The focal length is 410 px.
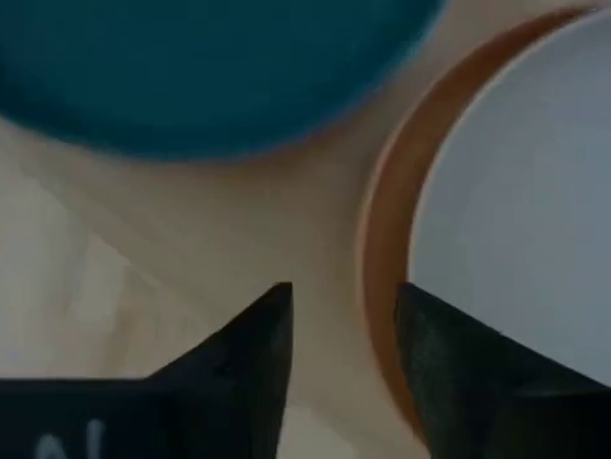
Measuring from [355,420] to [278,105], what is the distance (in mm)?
140

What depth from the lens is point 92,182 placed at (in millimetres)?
194

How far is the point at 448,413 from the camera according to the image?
75mm

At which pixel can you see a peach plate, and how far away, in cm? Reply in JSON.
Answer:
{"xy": [387, 255], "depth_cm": 14.7}

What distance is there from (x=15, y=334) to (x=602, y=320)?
267 mm

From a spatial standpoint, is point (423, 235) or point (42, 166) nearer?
point (423, 235)

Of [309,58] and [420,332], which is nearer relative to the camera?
[420,332]

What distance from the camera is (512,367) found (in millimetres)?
62

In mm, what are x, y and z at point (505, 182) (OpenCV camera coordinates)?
(81, -19, 164)

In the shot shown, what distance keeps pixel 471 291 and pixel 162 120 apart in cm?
13.9

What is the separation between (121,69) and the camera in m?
0.166

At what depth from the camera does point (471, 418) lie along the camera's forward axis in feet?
0.219

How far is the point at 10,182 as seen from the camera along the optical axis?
0.208 m

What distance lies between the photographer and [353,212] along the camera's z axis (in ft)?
0.588

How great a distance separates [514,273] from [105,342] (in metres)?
0.192

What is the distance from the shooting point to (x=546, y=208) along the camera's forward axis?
0.167 meters

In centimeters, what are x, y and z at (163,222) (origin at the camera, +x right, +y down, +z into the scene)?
(-6.3, -0.3, 18.5)
